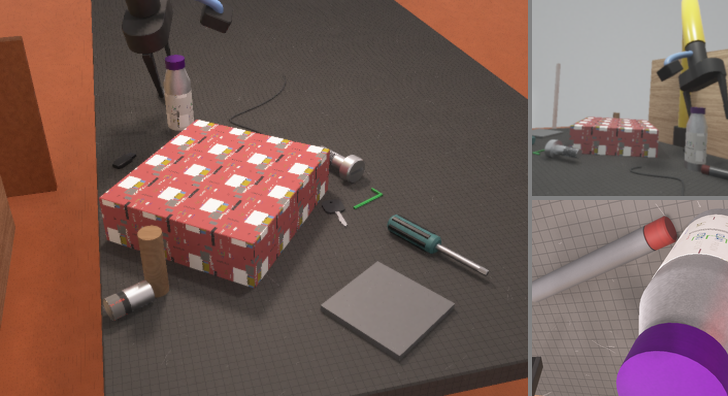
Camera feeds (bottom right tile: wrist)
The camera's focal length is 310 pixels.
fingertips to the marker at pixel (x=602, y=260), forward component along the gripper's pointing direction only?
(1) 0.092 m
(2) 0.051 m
(1) 0.092 m
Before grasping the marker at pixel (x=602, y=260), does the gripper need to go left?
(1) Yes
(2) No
(1) Yes
